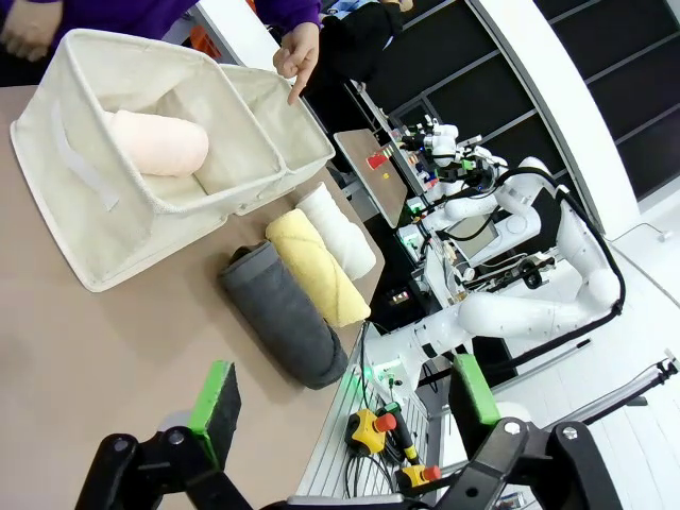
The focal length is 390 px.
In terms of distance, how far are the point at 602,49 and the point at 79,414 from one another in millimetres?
5182

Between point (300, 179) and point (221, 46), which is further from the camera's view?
point (221, 46)

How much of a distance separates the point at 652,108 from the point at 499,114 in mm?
2066

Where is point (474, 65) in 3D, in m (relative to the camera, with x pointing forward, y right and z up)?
(3.930, 1.585, 2.297)

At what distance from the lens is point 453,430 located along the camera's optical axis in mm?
1212

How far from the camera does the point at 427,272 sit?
2.167 meters

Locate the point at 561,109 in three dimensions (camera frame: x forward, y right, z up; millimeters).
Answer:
(3671, 2546, 1734)

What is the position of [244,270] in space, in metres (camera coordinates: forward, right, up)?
(0.462, -0.115, -0.011)

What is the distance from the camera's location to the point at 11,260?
0.251m

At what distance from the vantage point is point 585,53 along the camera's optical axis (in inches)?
132.45

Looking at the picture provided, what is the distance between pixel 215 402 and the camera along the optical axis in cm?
11.1

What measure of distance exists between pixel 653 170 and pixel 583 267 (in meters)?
4.381

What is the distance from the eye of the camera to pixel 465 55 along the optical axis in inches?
155.27

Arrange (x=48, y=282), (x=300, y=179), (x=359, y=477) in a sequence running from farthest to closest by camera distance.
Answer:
(x=359, y=477) > (x=300, y=179) > (x=48, y=282)

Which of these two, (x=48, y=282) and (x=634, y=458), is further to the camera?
(x=634, y=458)

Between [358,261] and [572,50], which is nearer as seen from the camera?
[358,261]

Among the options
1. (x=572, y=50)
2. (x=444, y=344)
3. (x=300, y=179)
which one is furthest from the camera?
(x=572, y=50)

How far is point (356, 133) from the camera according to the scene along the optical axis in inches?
90.20

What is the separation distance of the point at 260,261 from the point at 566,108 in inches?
177.97

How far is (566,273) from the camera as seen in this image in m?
3.851

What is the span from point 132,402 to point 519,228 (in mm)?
4294

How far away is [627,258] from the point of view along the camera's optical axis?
3287 mm

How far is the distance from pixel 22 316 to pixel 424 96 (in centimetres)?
466.0
